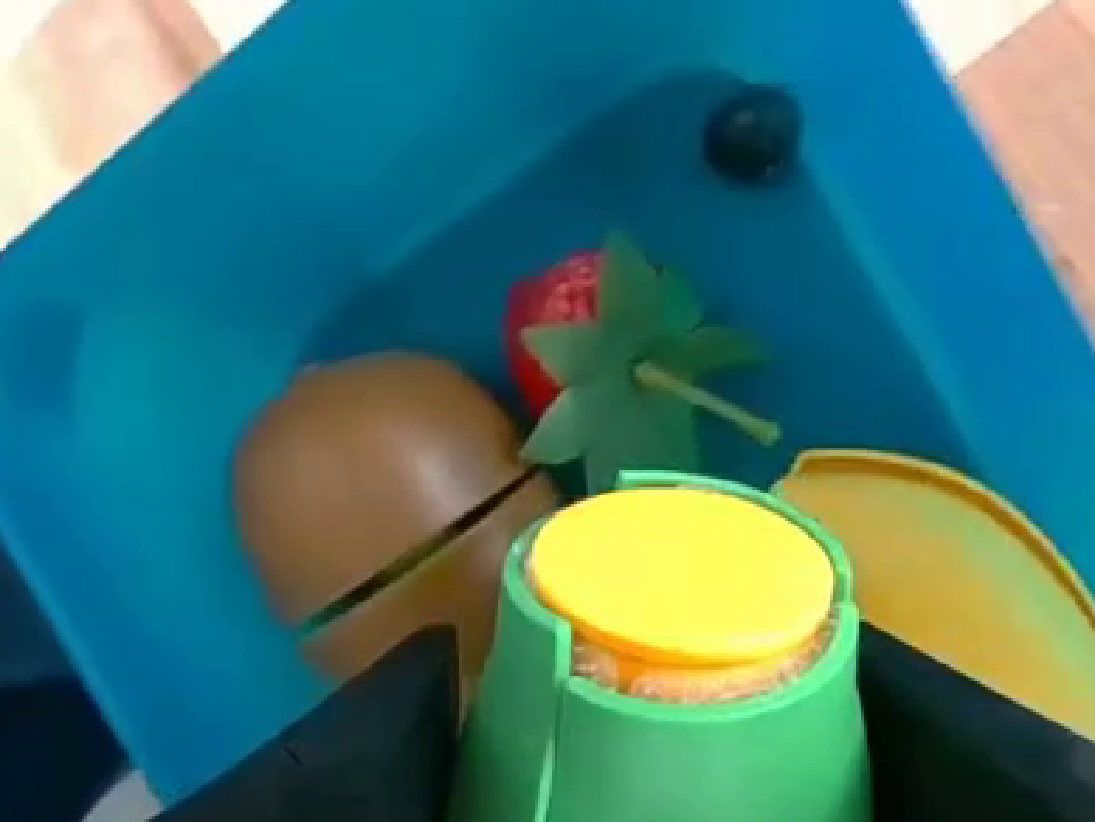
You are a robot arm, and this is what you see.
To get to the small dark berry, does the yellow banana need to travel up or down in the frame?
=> up
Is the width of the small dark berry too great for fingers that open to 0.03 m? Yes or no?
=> No.
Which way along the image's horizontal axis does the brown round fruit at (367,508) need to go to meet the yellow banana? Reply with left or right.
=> right
